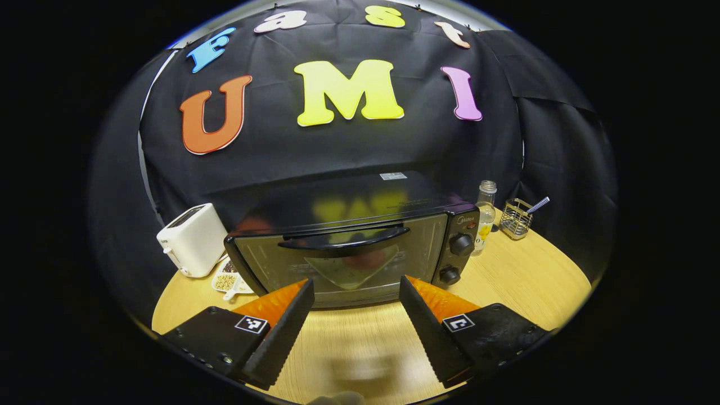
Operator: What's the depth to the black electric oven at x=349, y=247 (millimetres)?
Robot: 165
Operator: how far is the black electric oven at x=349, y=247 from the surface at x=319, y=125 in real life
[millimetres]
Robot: 454
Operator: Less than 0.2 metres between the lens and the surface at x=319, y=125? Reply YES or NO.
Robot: NO
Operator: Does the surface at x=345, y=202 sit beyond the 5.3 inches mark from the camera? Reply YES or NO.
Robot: YES
